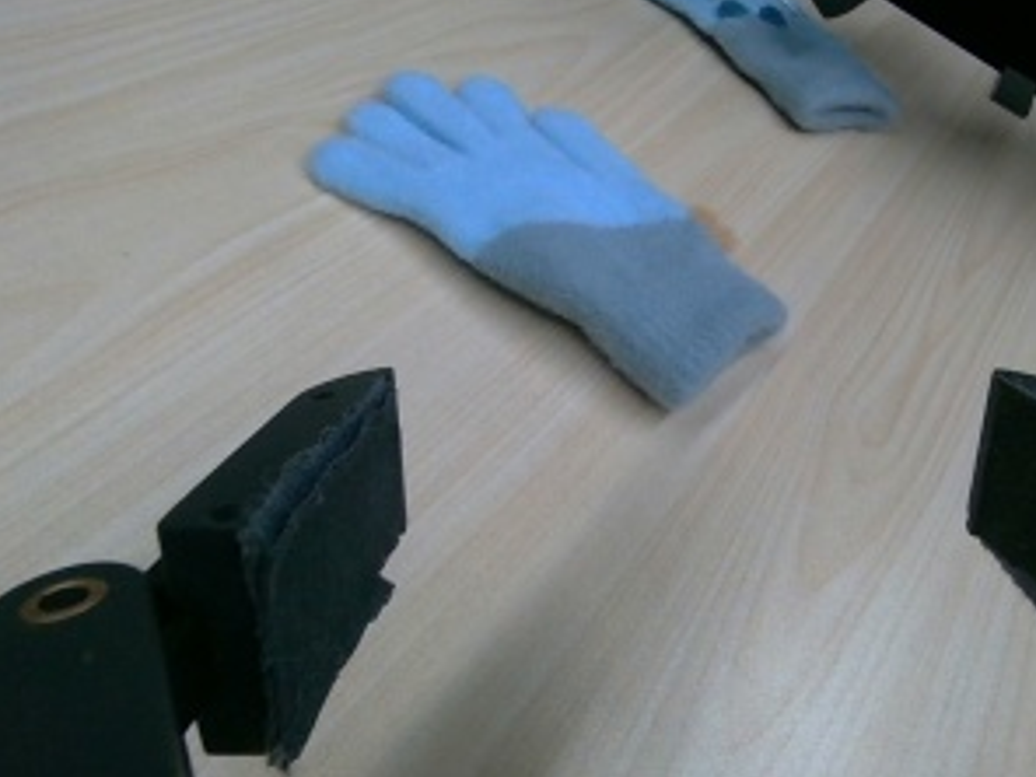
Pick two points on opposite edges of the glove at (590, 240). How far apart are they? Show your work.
Physical span ≈ 13.0 cm
Edges: (374, 102), (754, 346)
Apparent span = √((754 - 374)² + (346 - 102)²) = 452 px
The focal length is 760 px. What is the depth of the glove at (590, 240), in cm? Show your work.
Depth = focal length × physical span / apparent span = 760 × 13.0 / 452 = 21.9 cm
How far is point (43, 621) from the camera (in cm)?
5.8
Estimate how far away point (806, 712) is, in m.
0.16
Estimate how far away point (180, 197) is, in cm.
18.7
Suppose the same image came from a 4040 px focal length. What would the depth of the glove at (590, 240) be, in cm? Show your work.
Depth = focal length × physical span / apparent span = 4040 × 13.0 / 452 = 116.2 cm
